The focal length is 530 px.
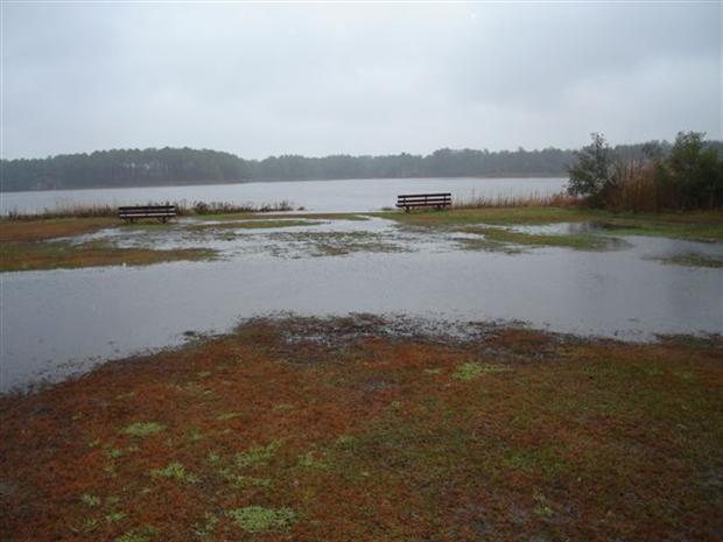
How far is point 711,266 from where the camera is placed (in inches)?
512

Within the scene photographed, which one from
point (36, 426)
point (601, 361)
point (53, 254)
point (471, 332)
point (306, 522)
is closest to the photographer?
point (306, 522)

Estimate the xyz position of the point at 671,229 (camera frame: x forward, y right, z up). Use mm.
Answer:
(20047, 11621, 1576)

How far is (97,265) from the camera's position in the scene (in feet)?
49.6

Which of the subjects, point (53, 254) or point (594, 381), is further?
point (53, 254)

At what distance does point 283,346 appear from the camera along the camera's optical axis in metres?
7.75

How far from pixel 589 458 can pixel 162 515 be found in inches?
135

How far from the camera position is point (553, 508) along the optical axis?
387 centimetres

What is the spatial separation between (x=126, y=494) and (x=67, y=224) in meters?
28.3

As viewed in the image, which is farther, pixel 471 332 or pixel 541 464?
pixel 471 332

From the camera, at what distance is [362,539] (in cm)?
357

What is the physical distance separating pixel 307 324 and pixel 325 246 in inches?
373

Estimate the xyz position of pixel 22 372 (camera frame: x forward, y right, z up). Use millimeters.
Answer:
(7117, -4514, -1352)

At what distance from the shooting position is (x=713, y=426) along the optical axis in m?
5.07

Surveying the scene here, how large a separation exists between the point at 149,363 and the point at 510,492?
5136 millimetres

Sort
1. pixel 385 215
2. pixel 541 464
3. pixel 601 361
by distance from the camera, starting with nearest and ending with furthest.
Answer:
pixel 541 464 → pixel 601 361 → pixel 385 215

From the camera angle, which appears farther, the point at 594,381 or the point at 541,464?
the point at 594,381

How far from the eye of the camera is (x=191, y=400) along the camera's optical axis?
594 cm

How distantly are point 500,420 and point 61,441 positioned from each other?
4266mm

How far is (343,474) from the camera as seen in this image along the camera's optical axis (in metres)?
4.33

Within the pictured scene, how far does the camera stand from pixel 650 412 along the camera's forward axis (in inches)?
211

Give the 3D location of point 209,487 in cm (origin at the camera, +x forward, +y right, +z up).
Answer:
(420, -120, -171)

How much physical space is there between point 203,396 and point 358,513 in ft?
9.26
